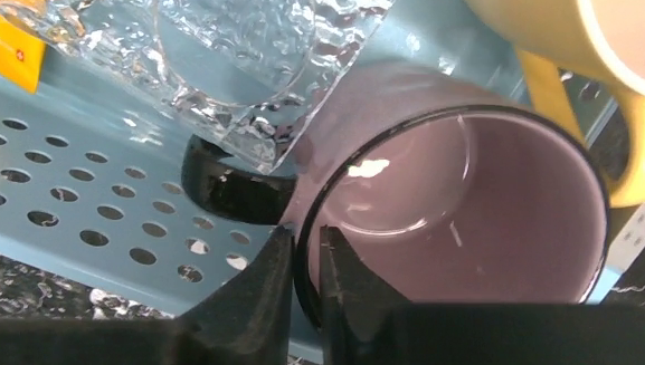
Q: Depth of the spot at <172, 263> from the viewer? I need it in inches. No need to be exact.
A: Around 6 in.
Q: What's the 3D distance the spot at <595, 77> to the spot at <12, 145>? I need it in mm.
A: Best guess: 175 mm.
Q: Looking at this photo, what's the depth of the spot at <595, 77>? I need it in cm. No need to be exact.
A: Roughly 12 cm from the viewpoint.
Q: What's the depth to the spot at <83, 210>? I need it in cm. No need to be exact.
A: It's 15 cm away.
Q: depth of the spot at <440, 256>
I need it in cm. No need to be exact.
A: 18 cm or so.
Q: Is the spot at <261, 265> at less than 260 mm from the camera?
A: Yes
